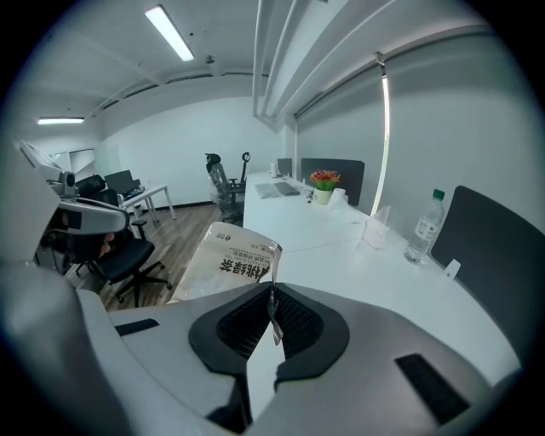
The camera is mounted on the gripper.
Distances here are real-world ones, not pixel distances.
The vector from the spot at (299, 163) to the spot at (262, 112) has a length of 1.5 m.
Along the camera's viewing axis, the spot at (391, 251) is 0.3 m out.
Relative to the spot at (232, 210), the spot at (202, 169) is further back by 0.9 m.
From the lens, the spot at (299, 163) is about 2.1 m away.
